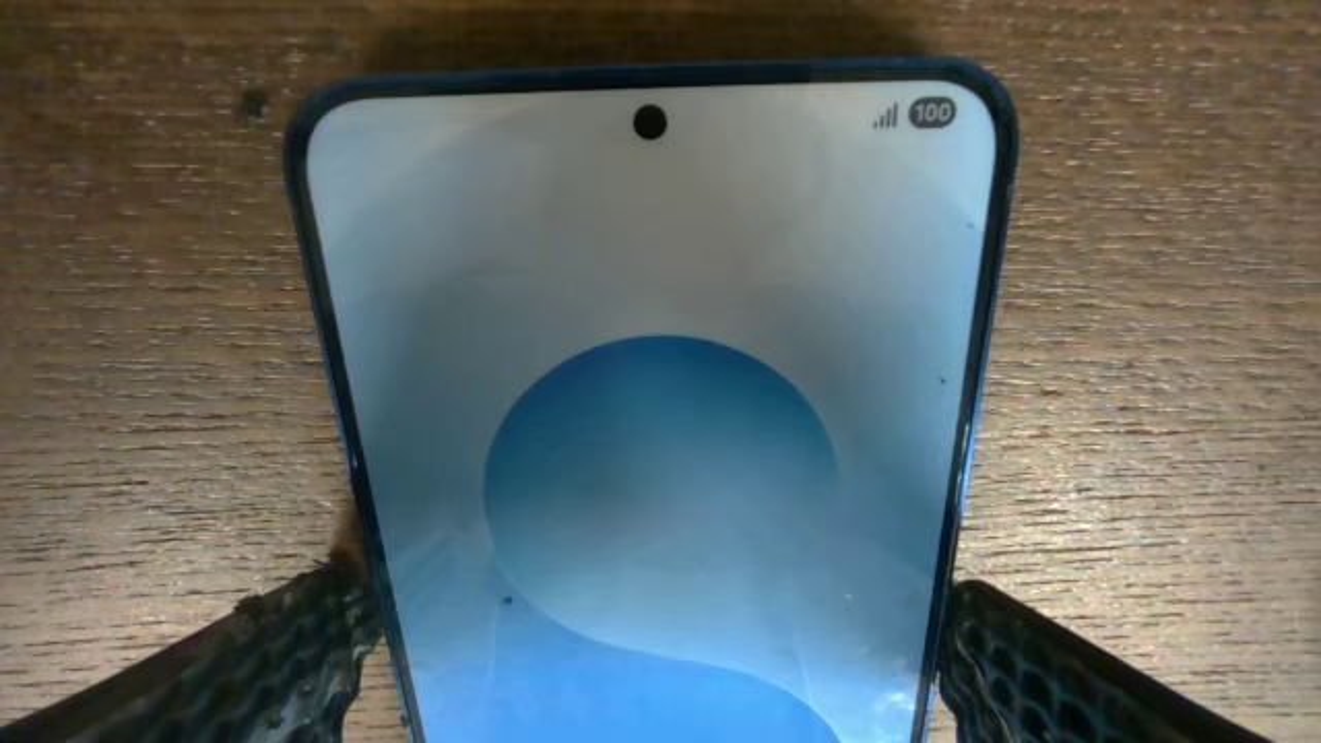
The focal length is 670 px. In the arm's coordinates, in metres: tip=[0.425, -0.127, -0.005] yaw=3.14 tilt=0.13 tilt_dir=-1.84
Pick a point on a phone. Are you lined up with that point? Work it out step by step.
Phone: pixel (653, 261)
Going straight down, the gripper lands at: (654, 610)
Error right in the picture ≈ 0.000 m
Error up in the picture ≈ 0.050 m
Picture right, in the arm's axes = (cos(yaw), sin(yaw)) = (cos(3.14), sin(3.14)) = (-1.000, 0.002)
Picture up, in the arm's axes = (-sin(yaw), cos(yaw)) = (-0.002, -1.000)
Move = error right × picture right + error up × picture up = 0.000 × (-1.000, 0.002) + 0.050 × (-0.002, -1.000) = (0.000, -0.050) m
New position = tip + move = (0.425, -0.127) + (0.000, -0.050) = (0.425, -0.177) m
Length of the move = √(0.000² + (-0.050)²) = 0.050 m
Lined up (within 0.02 m)? 0.050 ≥ 0.02, so no
